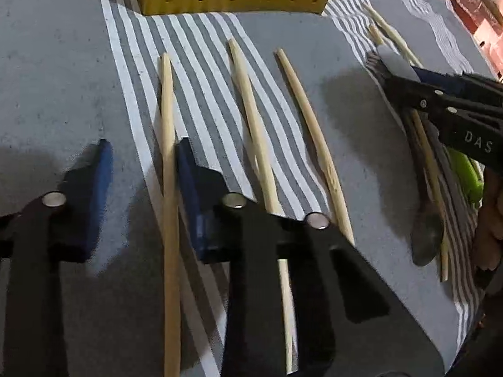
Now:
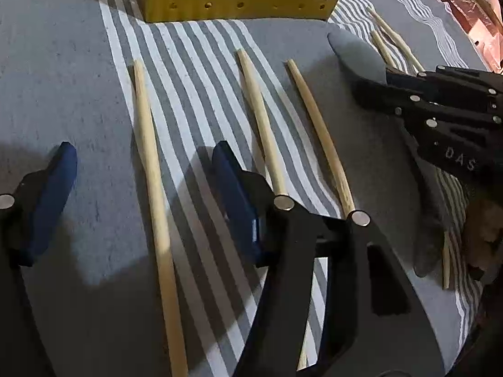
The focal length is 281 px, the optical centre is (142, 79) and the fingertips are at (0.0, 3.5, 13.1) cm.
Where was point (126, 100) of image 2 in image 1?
[123, 86]
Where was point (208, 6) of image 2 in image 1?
out of view
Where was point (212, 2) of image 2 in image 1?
out of view
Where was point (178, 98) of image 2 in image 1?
[171, 85]
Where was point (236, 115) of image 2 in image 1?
[226, 101]
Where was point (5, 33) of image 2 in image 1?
[13, 25]
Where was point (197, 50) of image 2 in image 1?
[190, 40]
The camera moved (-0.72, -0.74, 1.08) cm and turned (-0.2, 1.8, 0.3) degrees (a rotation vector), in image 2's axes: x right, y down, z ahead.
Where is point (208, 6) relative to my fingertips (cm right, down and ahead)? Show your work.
Match in image 1: out of view, so can't triangulate
Depth by eye ≈ 16.5 cm
Right of the camera ≈ 4.0 cm
Down from the camera ≈ -4.5 cm
From the fingertips = (right, down, depth) − fingertips = (4.0, -4.5, 16.5) − (0.0, 3.5, 13.1) = (4.0, -8.0, 3.4) cm
Between the fingers? no
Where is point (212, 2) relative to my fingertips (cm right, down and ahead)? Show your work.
Match in image 1: out of view, so can't triangulate
Depth by eye ≈ 16.1 cm
Right of the camera ≈ 4.2 cm
Down from the camera ≈ -4.7 cm
From the fingertips = (right, down, depth) − fingertips = (4.2, -4.7, 16.1) − (0.0, 3.5, 13.1) = (4.2, -8.2, 3.0) cm
Between the fingers? no
